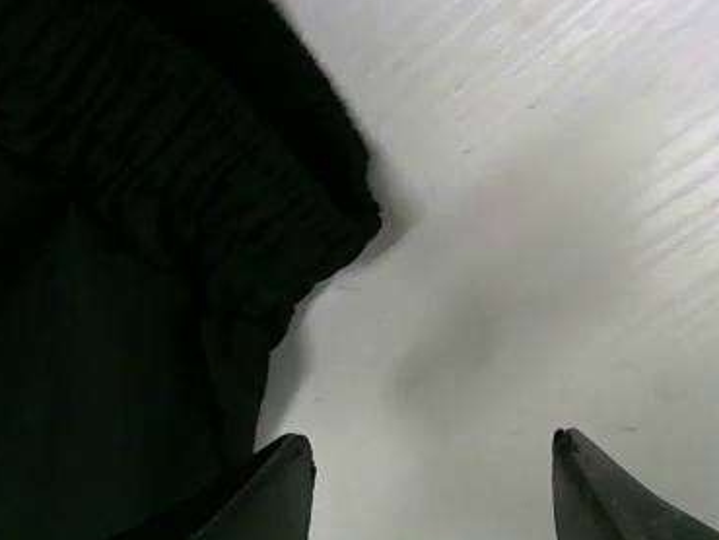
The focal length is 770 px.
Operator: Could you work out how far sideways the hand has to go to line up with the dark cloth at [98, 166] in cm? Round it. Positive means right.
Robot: -8
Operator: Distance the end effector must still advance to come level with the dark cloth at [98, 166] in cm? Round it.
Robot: 6
